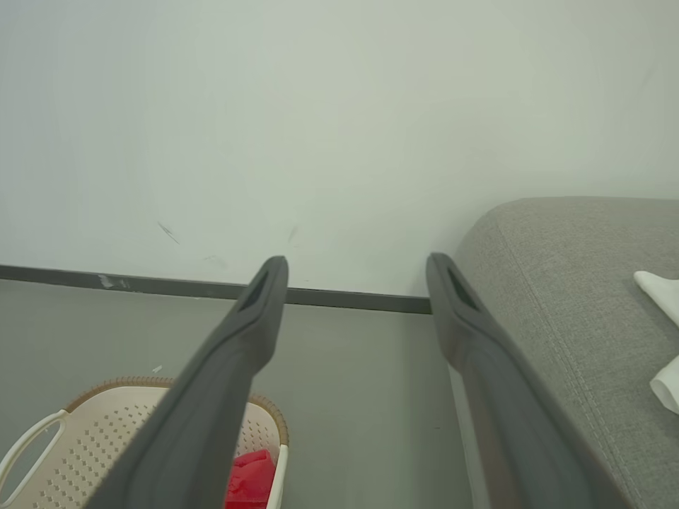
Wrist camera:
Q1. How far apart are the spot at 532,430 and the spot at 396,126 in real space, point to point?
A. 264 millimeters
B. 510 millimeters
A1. B

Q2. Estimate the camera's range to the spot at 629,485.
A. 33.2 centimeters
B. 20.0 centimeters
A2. B

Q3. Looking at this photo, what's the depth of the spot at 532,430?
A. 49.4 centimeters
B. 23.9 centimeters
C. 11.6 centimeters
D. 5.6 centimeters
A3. D

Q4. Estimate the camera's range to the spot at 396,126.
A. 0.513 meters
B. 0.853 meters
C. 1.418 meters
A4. A

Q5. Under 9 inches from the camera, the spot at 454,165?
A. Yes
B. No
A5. B

